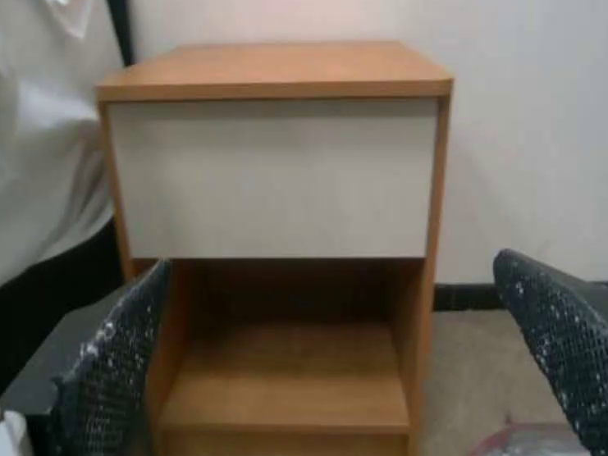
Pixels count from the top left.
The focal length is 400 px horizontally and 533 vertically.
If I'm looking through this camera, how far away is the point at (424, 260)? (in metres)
0.501 m
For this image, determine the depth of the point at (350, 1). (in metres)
0.681 m
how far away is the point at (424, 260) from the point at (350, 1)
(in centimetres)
37.3 cm
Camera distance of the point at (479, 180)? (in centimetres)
77.3 cm
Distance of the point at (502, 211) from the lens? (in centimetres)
79.5 cm
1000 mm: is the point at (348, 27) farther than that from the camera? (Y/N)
N
